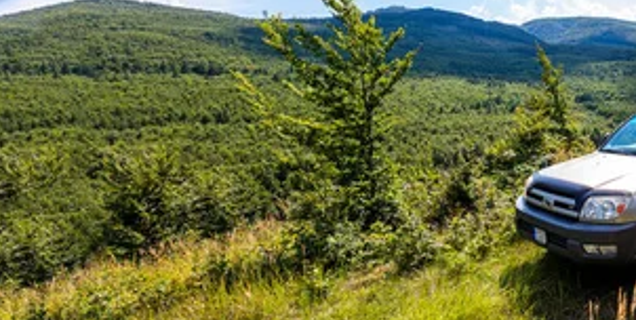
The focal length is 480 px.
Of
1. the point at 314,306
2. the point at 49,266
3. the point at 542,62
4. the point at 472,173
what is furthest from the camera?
the point at 49,266

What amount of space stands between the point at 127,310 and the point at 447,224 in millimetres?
4679

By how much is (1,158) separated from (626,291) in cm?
9111

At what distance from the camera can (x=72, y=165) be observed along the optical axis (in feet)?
270

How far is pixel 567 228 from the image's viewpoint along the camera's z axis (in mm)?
4320

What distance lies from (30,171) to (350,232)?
78.7m

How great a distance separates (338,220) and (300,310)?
2.70 meters

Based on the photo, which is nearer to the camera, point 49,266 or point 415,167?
point 415,167

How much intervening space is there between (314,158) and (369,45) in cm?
277

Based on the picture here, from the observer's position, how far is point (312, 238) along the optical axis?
23.7 ft

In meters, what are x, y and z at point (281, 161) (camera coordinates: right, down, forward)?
(-0.73, 0.02, 10.95)

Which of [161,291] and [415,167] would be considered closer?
[161,291]

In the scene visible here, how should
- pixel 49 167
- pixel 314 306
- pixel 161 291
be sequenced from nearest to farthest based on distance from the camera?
pixel 314 306
pixel 161 291
pixel 49 167

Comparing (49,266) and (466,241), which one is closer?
(466,241)

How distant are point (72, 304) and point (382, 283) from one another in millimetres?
3945

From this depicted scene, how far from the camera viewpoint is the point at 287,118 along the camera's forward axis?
1041 cm

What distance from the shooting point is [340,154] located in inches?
420

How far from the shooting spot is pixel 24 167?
74.3 m

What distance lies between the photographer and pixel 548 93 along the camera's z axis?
2280 cm

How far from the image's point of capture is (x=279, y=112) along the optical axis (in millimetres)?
10928

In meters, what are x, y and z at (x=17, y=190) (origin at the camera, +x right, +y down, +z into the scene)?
(-38.64, 4.02, 69.39)

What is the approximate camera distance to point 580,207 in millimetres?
4313

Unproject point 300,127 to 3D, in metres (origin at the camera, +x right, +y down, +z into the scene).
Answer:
(-0.30, -0.71, 10.60)
